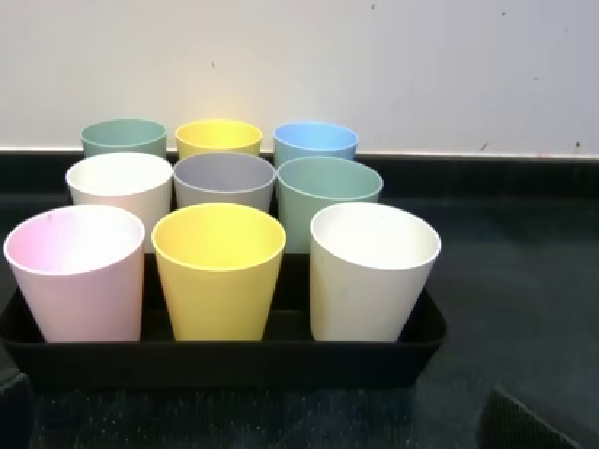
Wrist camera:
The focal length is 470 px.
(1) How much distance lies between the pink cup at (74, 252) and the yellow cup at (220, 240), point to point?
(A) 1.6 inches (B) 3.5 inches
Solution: (B)
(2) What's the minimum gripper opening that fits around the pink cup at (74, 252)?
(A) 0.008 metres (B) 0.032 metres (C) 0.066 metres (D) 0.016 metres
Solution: (C)
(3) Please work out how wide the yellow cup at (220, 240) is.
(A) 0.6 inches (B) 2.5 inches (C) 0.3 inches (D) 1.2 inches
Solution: (B)
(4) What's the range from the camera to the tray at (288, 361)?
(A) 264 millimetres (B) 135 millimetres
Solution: (A)
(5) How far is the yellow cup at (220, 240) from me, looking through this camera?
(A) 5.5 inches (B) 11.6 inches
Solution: (B)
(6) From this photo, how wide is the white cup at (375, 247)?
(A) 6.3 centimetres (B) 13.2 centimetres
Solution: (A)
